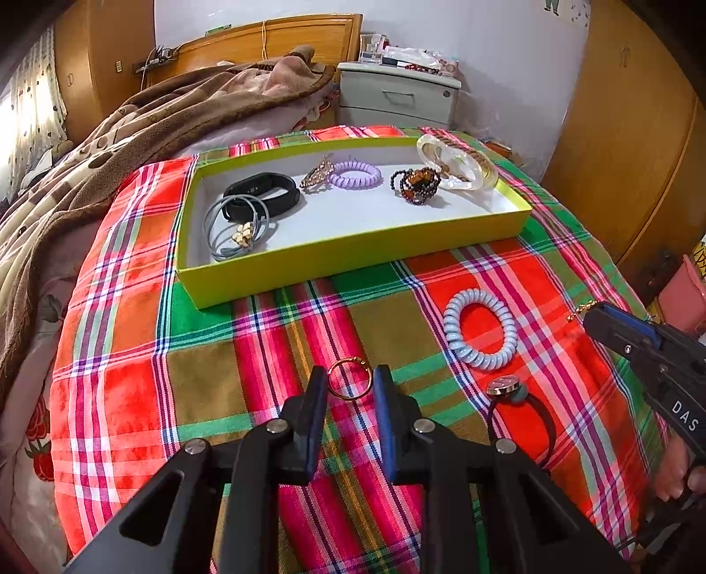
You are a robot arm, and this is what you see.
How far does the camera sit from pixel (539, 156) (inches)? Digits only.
38.5
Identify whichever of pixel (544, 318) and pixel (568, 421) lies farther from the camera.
pixel (544, 318)
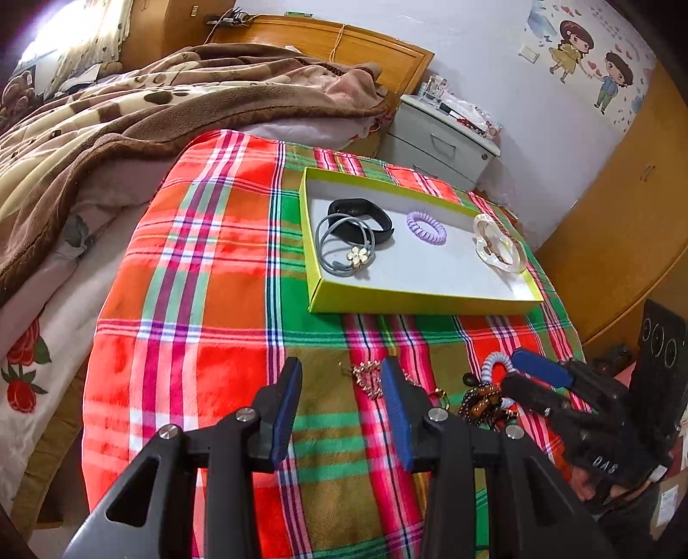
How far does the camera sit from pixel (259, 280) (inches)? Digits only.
7.1
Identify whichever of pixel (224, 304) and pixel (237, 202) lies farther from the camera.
pixel (237, 202)
